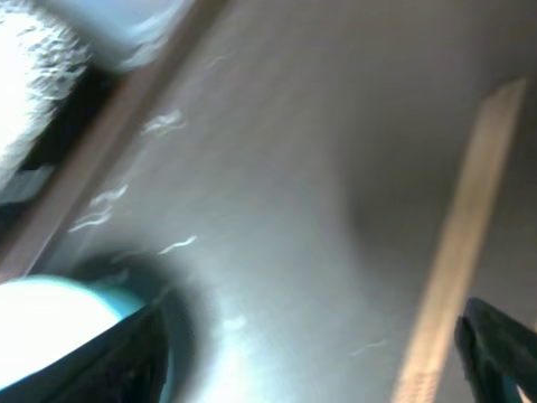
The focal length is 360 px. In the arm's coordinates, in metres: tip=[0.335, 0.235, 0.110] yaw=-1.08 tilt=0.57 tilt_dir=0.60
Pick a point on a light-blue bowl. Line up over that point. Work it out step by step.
Light-blue bowl: at (30, 335)
Where the gripper would land: (322, 289)
Offset right in the picture ≈ -0.156 m
Offset up in the picture ≈ -0.024 m
Picture right, in the arm's axes = (cos(yaw), sin(yaw)) = (cos(-1.08), sin(-1.08)) = (0.471, -0.882)
Picture up, in the arm's axes = (-sin(yaw), cos(yaw)) = (0.882, 0.471)
Move = offset right * picture right + offset up * picture up = -0.156 * (0.471, -0.882) + (-0.024) * (0.882, 0.471) = (-0.095, 0.126) m
New position = tip + move = (0.335, 0.235) + (-0.095, 0.126) = (0.240, 0.361) m
Length of the move = sqrt((-0.095)^2 + 0.126^2) = 0.158 m
Lined up already (within 0.02 m)? 0.158 >= 0.02, so no
